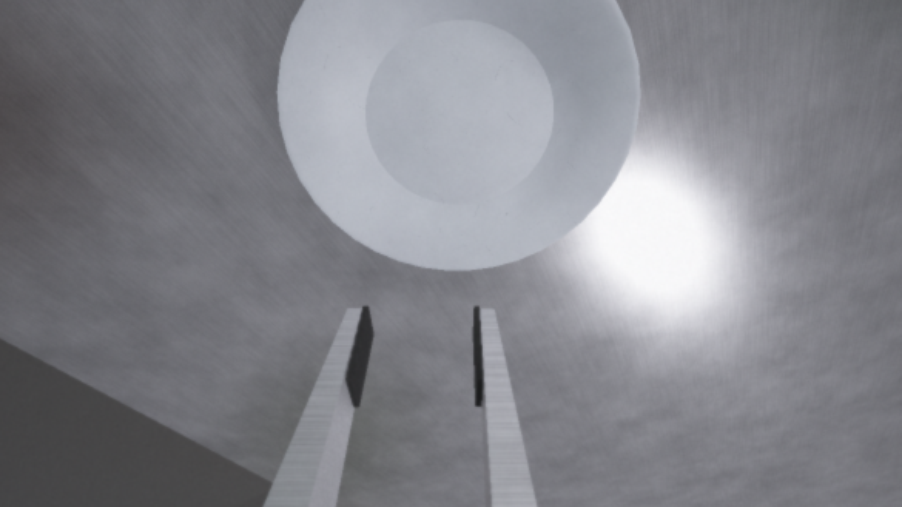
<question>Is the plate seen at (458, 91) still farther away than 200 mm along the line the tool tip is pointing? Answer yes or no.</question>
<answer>No</answer>
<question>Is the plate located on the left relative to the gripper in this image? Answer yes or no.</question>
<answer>No</answer>
